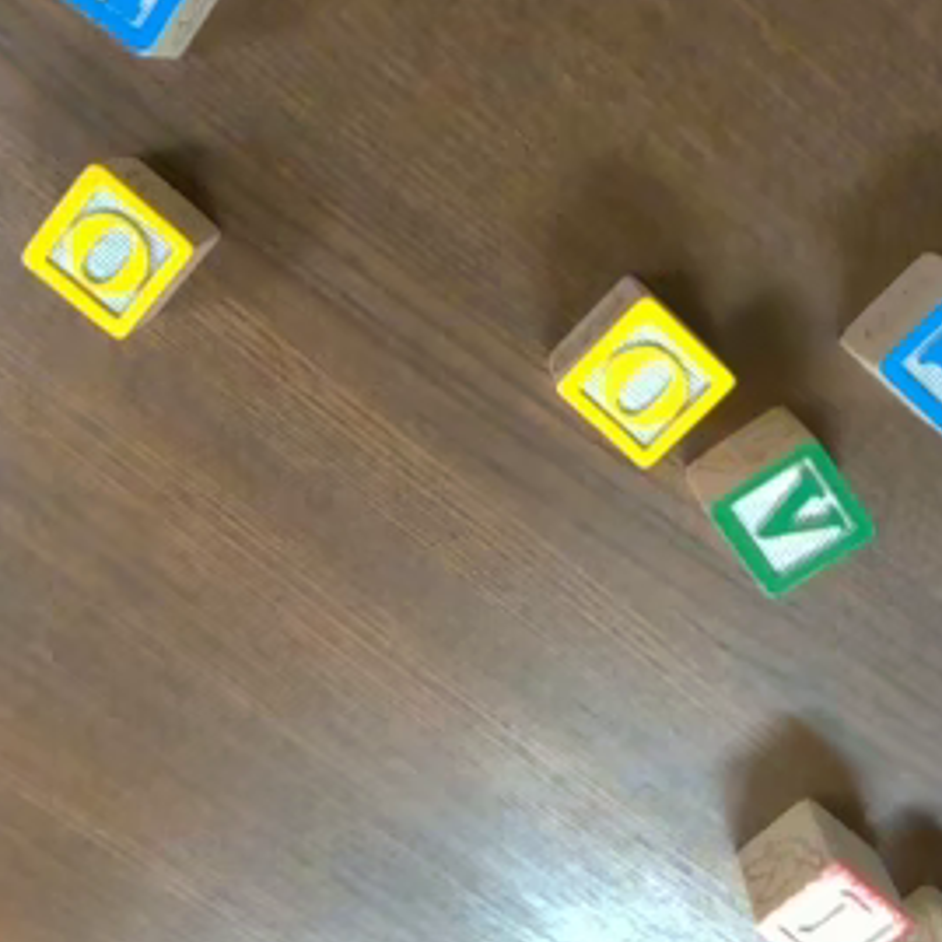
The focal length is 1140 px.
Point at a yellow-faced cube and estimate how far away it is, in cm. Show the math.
Pixel: (120, 243)
Endpoints: (71, 300), (166, 187)
Span in the image = sqrt((166 - 71)^2 + (300 - 187)^2) = 148 px
Real span ≈ 3.5 cm
Distance from the camera = focal length * real span / span in the image = 1140 * 3.5 / 148 = 27.0 cm
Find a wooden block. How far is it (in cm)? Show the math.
Pixel: (642, 379)
Endpoints: (590, 421), (684, 327)
Span in the image = sqrt((684 - 590)^2 + (421 - 327)^2) = 133 px
Real span ≈ 3.0 cm
Distance from the camera = focal length * real span / span in the image = 1140 * 3.0 / 133 = 25.7 cm
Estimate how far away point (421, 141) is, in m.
0.281
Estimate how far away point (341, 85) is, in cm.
27.8
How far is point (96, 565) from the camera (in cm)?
32.3
